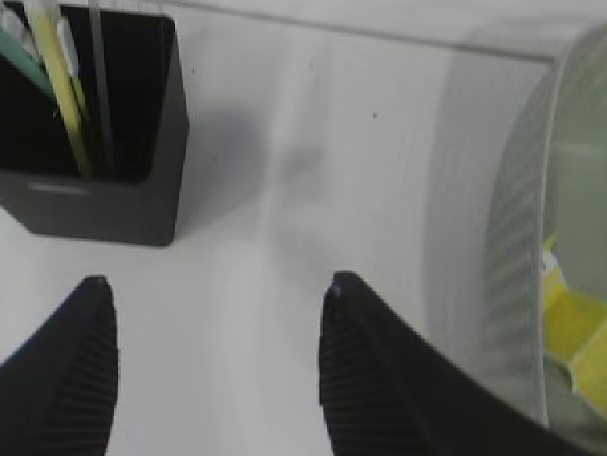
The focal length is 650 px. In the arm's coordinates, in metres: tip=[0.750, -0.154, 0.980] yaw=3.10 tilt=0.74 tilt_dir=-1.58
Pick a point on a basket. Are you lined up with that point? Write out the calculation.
Basket: pixel (518, 249)
Where the gripper would land if it went straight down: (223, 337)
Offset right in the image ≈ 0.113 m
Offset up in the image ≈ 0.028 m
Image right, in the arm's axes = (cos(yaw), sin(yaw)) = (cos(3.10), sin(3.10)) = (-0.999, 0.042)
Image up, in the arm's axes = (-sin(yaw), cos(yaw)) = (-0.042, -0.999)
Move = offset right × image right + offset up × image up = 0.113 × (-0.999, 0.042) + 0.028 × (-0.042, -0.999) = (-0.114, -0.023) m
Goal = tip + move = (0.750, -0.154) + (-0.114, -0.023) = (0.636, -0.177) m
Distance to move = √((-0.114)² + (-0.023)²) = 0.116 m
Lined up (within 0.02 m)? 0.116 ≥ 0.02, so no
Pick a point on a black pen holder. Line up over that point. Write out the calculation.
Black pen holder: pixel (102, 209)
Where the gripper would land if it went straight down: (223, 337)
Offset right in the image ≈ -0.047 m
Offset up in the image ≈ 0.047 m
Image right, in the arm's axes = (cos(yaw), sin(yaw)) = (cos(3.10), sin(3.10)) = (-0.999, 0.042)
Image up, in the arm's axes = (-sin(yaw), cos(yaw)) = (-0.042, -0.999)
Move = offset right × image right + offset up × image up = -0.047 × (-0.999, 0.042) + 0.047 × (-0.042, -0.999) = (0.045, -0.049) m
Goal = tip + move = (0.750, -0.154) + (0.045, -0.049) = (0.795, -0.203) m
Distance to move = √(0.045² + (-0.049)²) = 0.067 m
Already lined up (within 0.02 m)? 0.067 ≥ 0.02, so no
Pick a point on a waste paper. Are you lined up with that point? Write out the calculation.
Waste paper: pixel (591, 334)
Where the gripper would land if it went straight down: (223, 337)
Offset right in the image ≈ 0.159 m
Offset up in the image ≈ -0.002 m
Image right, in the arm's axes = (cos(yaw), sin(yaw)) = (cos(3.10), sin(3.10)) = (-0.999, 0.042)
Image up, in the arm's axes = (-sin(yaw), cos(yaw)) = (-0.042, -0.999)
Move = offset right × image right + offset up × image up = 0.159 × (-0.999, 0.042) + (-0.002) × (-0.042, -0.999) = (-0.159, 0.009) m
Goal = tip + move = (0.750, -0.154) + (-0.159, 0.009) = (0.591, -0.145) m
Distance to move = √((-0.159)² + 0.009²) = 0.159 m
Lined up (within 0.02 m)? 0.159 ≥ 0.02, so no
